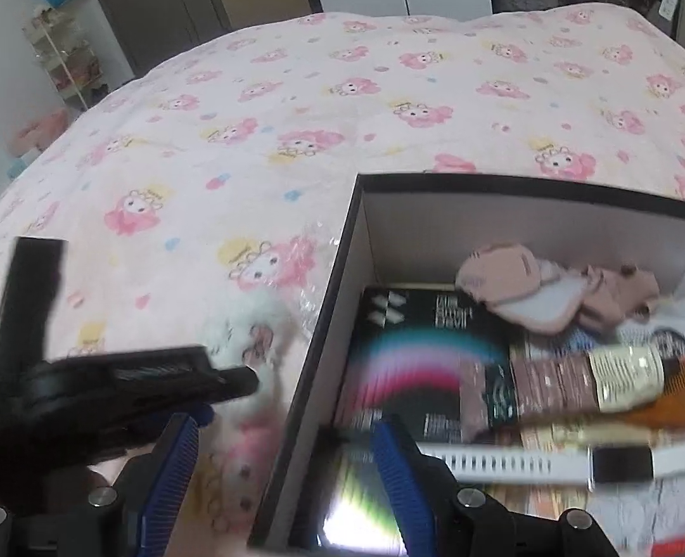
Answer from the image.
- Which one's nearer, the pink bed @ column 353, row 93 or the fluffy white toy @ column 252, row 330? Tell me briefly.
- Should be the fluffy white toy.
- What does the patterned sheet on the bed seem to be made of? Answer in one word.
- Fabric
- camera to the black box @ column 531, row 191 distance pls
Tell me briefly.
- 9.9 inches.
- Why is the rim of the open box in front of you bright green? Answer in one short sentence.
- The box's rim is black, not bright green.
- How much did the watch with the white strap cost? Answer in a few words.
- Can't tell from the photo.
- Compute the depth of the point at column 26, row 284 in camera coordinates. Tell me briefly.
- Maybe 4.9 inches.
